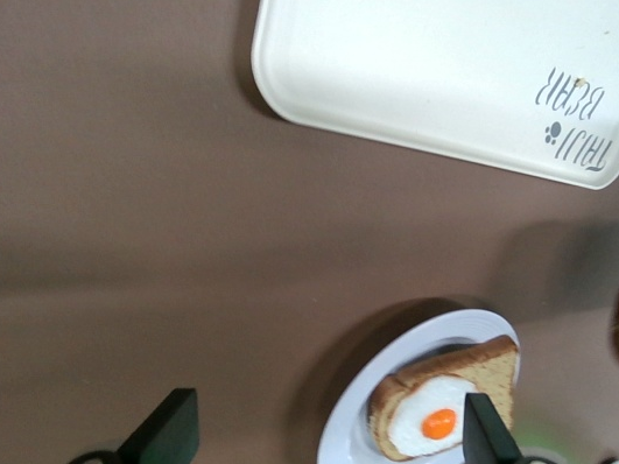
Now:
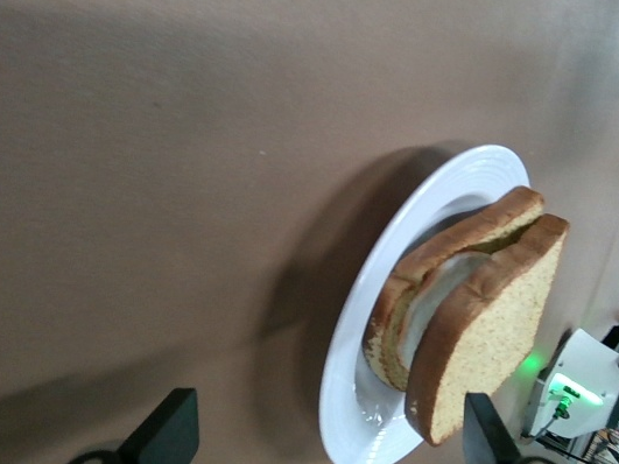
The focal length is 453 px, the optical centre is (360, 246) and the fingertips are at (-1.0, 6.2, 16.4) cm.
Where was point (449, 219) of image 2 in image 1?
[445, 348]
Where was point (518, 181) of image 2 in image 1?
[503, 332]
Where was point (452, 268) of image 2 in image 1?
[434, 384]
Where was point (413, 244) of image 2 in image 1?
[412, 360]
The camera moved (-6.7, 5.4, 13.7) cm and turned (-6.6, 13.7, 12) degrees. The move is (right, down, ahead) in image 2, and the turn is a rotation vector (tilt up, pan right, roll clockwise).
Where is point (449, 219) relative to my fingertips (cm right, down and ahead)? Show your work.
Match in image 1: (445, 348)
Lens distortion: small
Without the rotation = (445, 348) rotated by (6.6, -13.7, -12) degrees = (349, 285)
Disparity in x = 349 - 449 = -100 px
Pixels from centre = 349 - 360 = -11 px
Depth = (focal length * move right - pixels from centre * move ahead) / disparity = (453 * (-6.7) - (-11) * 13.7) / (-100) = (-3035.1 - (-150.7)) / (-100) = -2884.4 / (-100) = 28.8 cm
Right of the camera = (x - centre x) * depth / focal length = (449 - 360) * 28.8 / 453 = 5.7 cm
Down from the camera = (y - centre y) * depth / focal length = (219 - 246) * 28.8 / 453 = -1.7 cm
From the fingertips = (right, down, depth) - fingertips = (5.7, -1.7, 28.8) - (-1.0, 6.2, 16.4) = (6.7, -7.9, 12.4) cm
If I closed now, would that point be between the fingertips? no
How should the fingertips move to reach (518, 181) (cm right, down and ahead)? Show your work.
Match in image 1: (503, 332)
Lens distortion: small
Without the rotation = (503, 332) rotated by (6.6, -13.7, -12) degrees = (398, 258)
Disparity in x = 398 - 518 = -120 px
Pixels from centre = 398 - 360 = 38 px
Depth = (focal length * move right - pixels from centre * move ahead) / disparity = (453 * (-6.7) - 38 * 13.7) / (-120) = (-3035.1 - 520.6) / (-120) = -3555.7 / (-120) = 29.6 cm
Right of the camera = (x - centre x) * depth / focal length = (518 - 360) * 29.6 / 453 = 10.3 cm
Down from the camera = (y - centre y) * depth / focal length = (181 - 246) * 29.6 / 453 = -4.2 cm
From the fingertips = (right, down, depth) - fingertips = (10.3, -4.2, 29.6) - (-1.0, 6.2, 16.4) = (11.3, -10.4, 13.2) cm
If I closed now, would that point be between the fingertips? no
